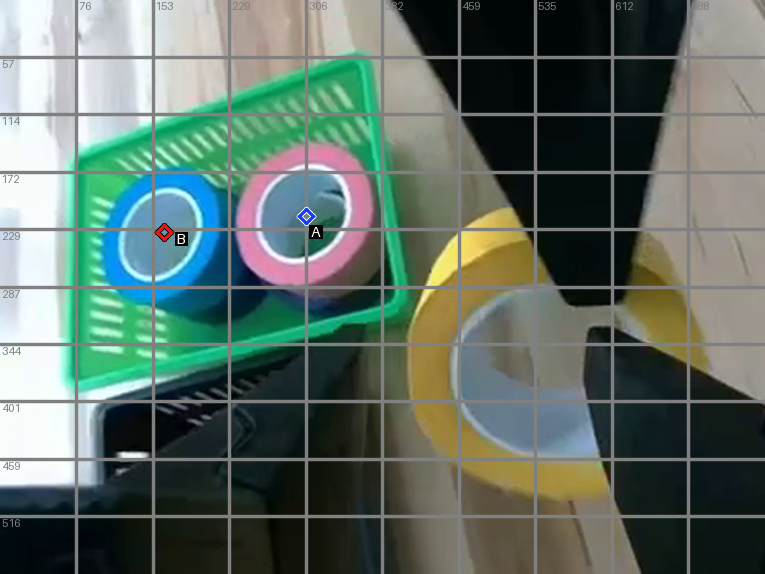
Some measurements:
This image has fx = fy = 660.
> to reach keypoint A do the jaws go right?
no
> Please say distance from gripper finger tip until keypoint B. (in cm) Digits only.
21.7
